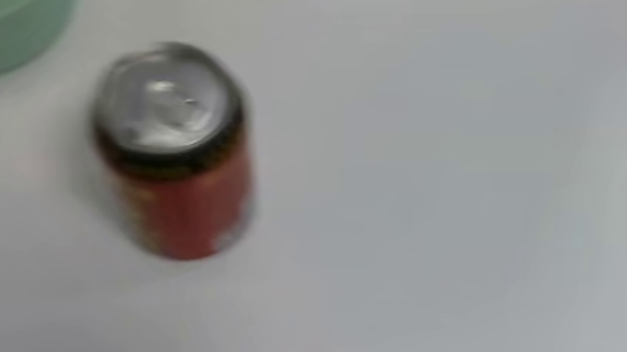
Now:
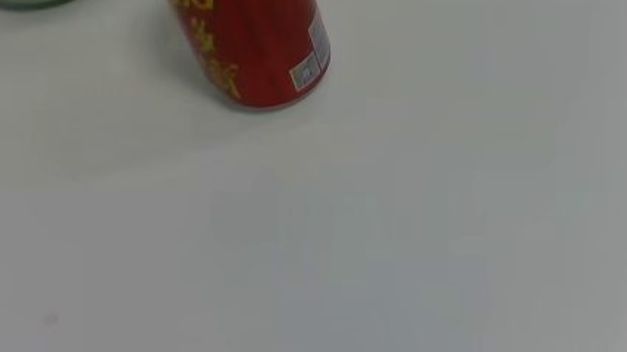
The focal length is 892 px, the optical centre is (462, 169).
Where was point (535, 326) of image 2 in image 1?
out of view
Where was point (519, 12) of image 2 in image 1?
[464, 181]
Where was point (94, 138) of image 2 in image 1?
[6, 253]
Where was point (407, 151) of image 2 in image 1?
[323, 331]
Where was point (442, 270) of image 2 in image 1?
out of view
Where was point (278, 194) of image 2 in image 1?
out of view
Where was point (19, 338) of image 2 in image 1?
out of view
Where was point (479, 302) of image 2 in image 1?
out of view
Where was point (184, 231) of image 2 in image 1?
out of view
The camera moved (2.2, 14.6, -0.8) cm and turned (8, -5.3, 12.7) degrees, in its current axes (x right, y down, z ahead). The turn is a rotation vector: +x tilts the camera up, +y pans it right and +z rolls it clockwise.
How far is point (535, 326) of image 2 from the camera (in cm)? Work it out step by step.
Same point in image 1: out of view, so can't triangulate
Depth by eye: about 35.1 cm
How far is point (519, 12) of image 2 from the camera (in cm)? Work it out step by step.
Same point in image 1: (464, 181)
Lens distortion: small
With the camera's turn undone = (464, 181) rotated by (-8, 5.3, -12.7) degrees = (563, 296)
Disparity in y = 296 - 12 = 284 px
Pixels from centre = 296 - 169 = 127 px
Depth = (focal length * move down - pixels from centre * move ahead) / disparity = (892 * 14.6 - 127 * (-0.8)) / 284 = (13023.2 - (-101.6)) / 284 = 13124.8 / 284 = 46.2 cm
